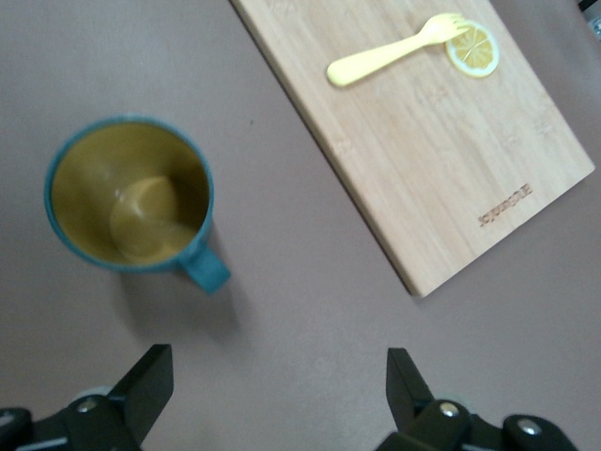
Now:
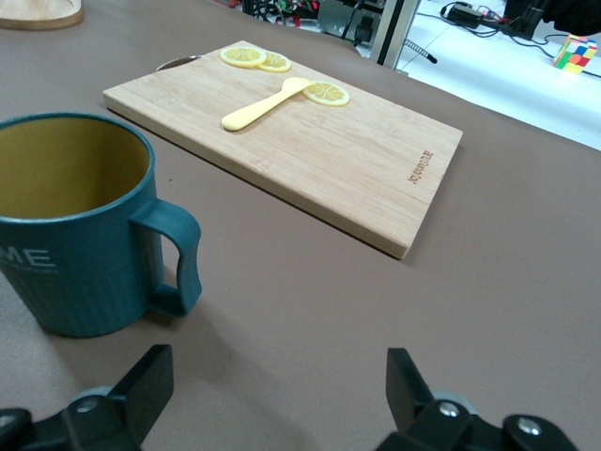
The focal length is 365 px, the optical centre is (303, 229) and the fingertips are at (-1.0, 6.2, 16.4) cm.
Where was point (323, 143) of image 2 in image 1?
[421, 134]
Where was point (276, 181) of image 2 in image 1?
[346, 173]
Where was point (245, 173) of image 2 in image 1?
[323, 145]
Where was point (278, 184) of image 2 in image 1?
[347, 177]
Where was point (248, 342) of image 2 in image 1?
[255, 326]
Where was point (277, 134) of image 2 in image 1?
[379, 105]
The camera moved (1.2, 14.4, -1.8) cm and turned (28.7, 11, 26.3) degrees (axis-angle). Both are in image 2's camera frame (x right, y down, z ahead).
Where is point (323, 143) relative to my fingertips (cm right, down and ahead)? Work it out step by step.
Match in image 1: (421, 134)
Lens distortion: small
Corrected for the turn = (421, 134) rotated by (-28.7, -11, -26.3) degrees = (336, 290)
Shift in y = 290 - 143 = 147 px
Pixels from centre = 290 - 229 = 61 px
Depth = (focal length * move down - pixels from centre * move ahead) / shift = (365 * 14.4 - 61 * (-1.8)) / 147 = (5256 - (-109.8)) / 147 = 5365.8 / 147 = 36.5 cm
Right of the camera = (x - centre x) * depth / focal length = (323 - 303) * 36.5 / 365 = 2.0 cm
Down from the camera = (y - centre y) * depth / focal length = (143 - 229) * 36.5 / 365 = -8.6 cm
Offset = (right, down, depth) - fingertips = (2.0, -8.6, 36.5) - (-1.0, 6.2, 16.4) = (3.0, -14.8, 20.1) cm
Would closing now pinch that exact spot? no
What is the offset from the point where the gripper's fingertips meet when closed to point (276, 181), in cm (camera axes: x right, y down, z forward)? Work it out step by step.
Match in image 1: (346, 173)
Lens distortion: small
Corrected for the turn = (346, 173) rotated by (-28.7, -11, -26.3) degrees = (290, 358)
Shift in y = 358 - 181 = 177 px
Pixels from centre = 358 - 229 = 129 px
Depth = (focal length * move down - pixels from centre * move ahead) / shift = (365 * 14.4 - 129 * (-1.8)) / 177 = (5256 - (-232.2)) / 177 = 5488.2 / 177 = 31.0 cm
Right of the camera = (x - centre x) * depth / focal length = (276 - 303) * 31.0 / 365 = -2.3 cm
Down from the camera = (y - centre y) * depth / focal length = (181 - 229) * 31.0 / 365 = -4.1 cm
Offset = (right, down, depth) - fingertips = (-2.3, -4.1, 31.0) - (-1.0, 6.2, 16.4) = (-1.3, -10.3, 14.6) cm
Would closing now pinch that exact spot? no
